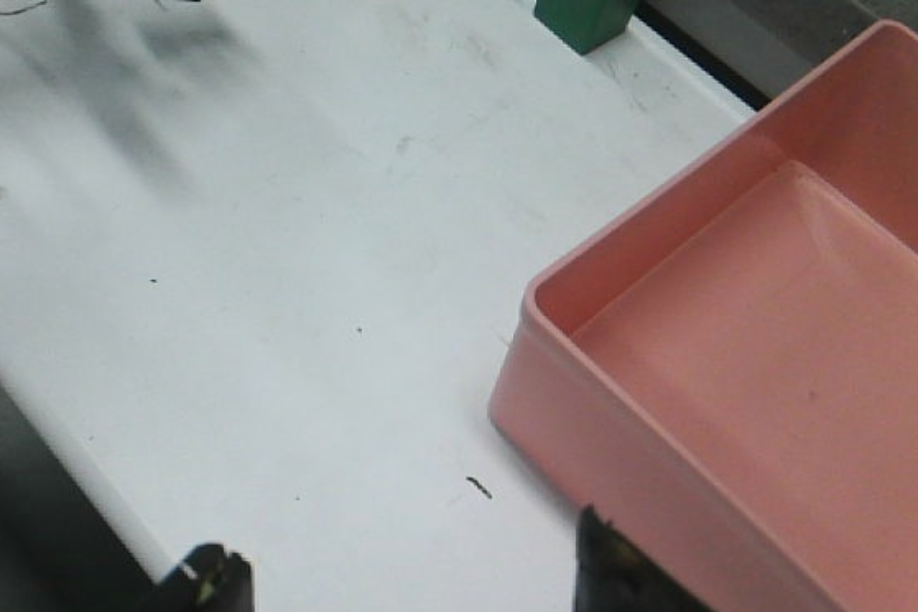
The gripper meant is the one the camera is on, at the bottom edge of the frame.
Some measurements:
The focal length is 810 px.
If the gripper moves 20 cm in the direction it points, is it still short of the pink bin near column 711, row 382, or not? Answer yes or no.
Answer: yes
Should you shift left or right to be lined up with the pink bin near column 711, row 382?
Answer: right
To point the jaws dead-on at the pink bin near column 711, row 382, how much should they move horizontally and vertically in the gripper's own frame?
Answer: 16.4 cm to the right, 8.5 cm down
